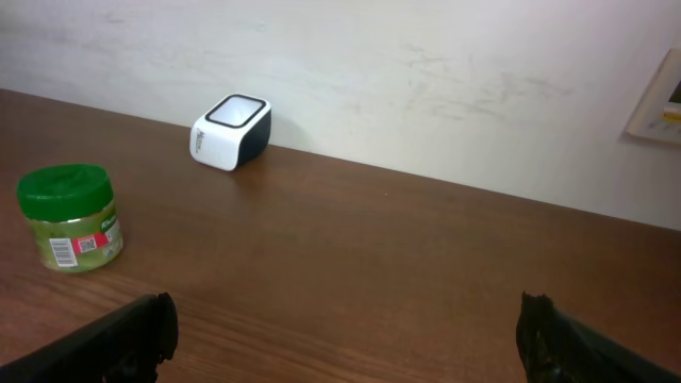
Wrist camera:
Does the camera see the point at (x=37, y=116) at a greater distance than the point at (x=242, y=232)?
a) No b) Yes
b) Yes
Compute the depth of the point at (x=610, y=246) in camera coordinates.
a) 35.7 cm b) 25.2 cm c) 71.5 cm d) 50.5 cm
d) 50.5 cm
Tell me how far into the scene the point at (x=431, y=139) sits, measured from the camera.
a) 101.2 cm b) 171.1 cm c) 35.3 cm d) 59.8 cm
d) 59.8 cm
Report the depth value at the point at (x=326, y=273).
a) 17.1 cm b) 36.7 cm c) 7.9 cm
b) 36.7 cm
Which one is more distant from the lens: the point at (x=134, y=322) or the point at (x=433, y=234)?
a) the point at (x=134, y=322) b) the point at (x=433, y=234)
b) the point at (x=433, y=234)
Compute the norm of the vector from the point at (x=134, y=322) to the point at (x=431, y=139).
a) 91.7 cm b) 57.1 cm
b) 57.1 cm
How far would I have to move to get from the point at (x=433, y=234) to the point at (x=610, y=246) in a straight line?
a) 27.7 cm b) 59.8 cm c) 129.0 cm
a) 27.7 cm
